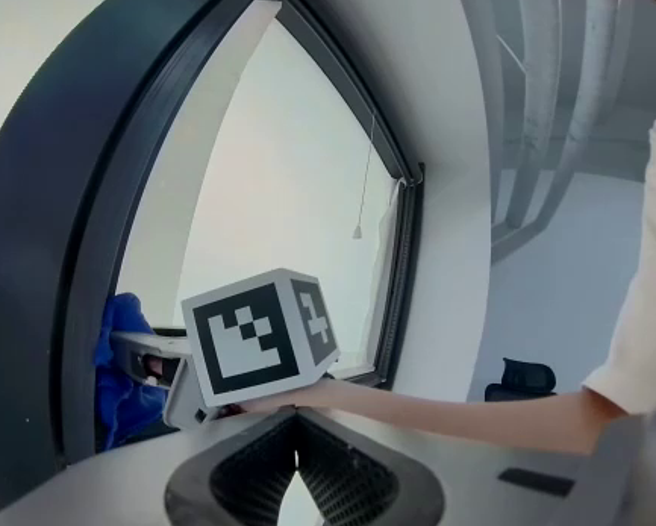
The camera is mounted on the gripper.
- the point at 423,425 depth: 4.2 inches
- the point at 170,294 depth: 9.8 inches
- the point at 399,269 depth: 32.4 inches
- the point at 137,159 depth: 5.9 inches
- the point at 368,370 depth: 27.7 inches
